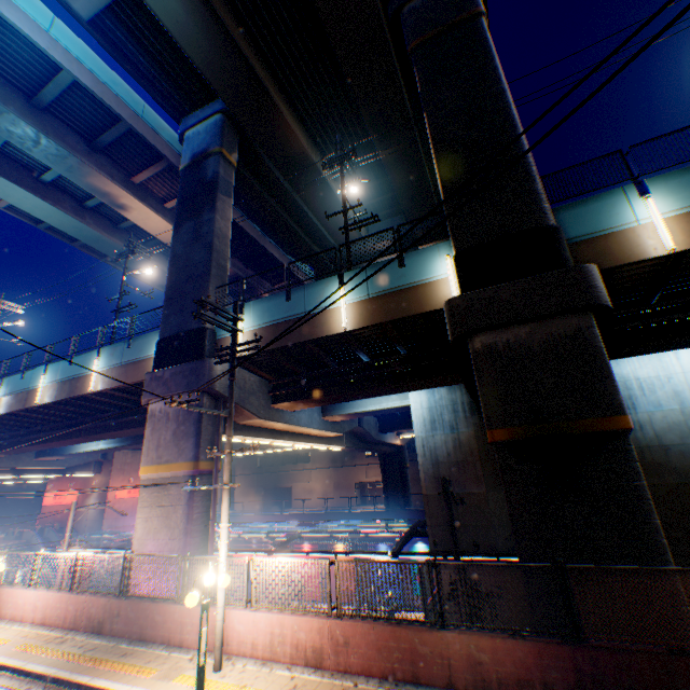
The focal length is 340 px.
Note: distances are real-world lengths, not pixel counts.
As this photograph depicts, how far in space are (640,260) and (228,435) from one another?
12.9 meters

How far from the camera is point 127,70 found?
18969mm

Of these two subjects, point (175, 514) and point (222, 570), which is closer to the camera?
point (222, 570)

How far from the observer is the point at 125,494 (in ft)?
134

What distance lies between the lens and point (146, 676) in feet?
27.1

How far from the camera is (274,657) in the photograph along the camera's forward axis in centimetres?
847

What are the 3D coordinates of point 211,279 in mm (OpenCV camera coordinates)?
(-6416, -3143, 16625)

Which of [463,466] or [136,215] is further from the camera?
[136,215]

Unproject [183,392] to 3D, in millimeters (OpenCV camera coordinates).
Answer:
(-6884, 2049, 14734)

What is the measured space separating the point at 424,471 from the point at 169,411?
517 inches

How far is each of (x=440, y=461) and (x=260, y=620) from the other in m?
12.2

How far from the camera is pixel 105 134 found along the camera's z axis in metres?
21.1

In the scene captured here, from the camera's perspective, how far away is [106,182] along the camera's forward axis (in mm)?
22516

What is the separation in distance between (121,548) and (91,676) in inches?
752

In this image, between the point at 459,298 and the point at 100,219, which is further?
the point at 100,219

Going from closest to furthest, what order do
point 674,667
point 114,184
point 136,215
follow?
point 674,667 < point 114,184 < point 136,215

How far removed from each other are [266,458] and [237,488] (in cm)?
727

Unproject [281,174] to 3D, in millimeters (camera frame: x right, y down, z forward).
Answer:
(-4433, -12011, 24250)

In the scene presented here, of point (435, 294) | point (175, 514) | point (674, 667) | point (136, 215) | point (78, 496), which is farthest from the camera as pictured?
point (78, 496)

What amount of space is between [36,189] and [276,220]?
1594cm

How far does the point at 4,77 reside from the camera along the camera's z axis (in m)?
17.9

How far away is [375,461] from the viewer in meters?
52.8

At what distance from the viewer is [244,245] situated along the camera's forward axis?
32.0 metres
